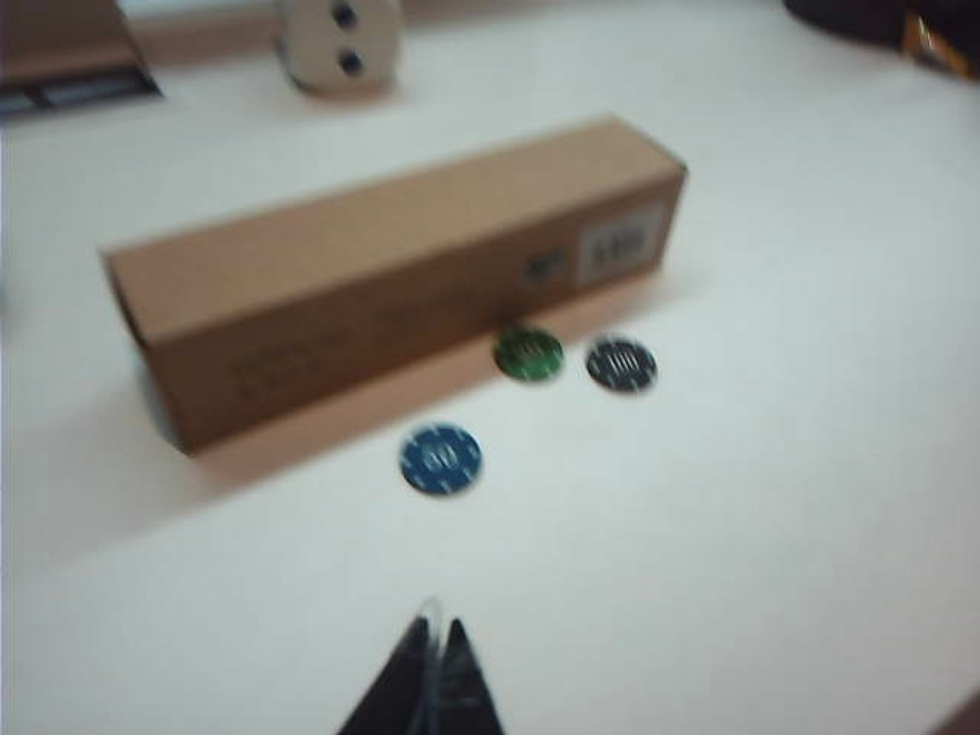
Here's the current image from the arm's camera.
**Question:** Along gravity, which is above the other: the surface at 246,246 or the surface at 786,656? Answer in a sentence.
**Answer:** The surface at 246,246 is higher.

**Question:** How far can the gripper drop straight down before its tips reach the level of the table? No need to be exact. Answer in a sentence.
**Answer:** The tips are 18 cm up.

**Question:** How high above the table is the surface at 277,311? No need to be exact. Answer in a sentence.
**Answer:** Its height is 6 cm.

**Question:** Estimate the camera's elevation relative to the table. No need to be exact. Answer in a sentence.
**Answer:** The camera is at 27 cm.

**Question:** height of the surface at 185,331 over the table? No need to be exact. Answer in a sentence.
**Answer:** Its height is 7 cm.

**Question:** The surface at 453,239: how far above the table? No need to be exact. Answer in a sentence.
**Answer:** Its height is 7 cm.

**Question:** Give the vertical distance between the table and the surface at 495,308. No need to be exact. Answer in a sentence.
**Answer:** It's 2 cm up.

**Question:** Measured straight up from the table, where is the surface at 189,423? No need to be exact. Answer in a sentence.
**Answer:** Its height is 2 cm.

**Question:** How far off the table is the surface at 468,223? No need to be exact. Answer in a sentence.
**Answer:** Its height is 7 cm.

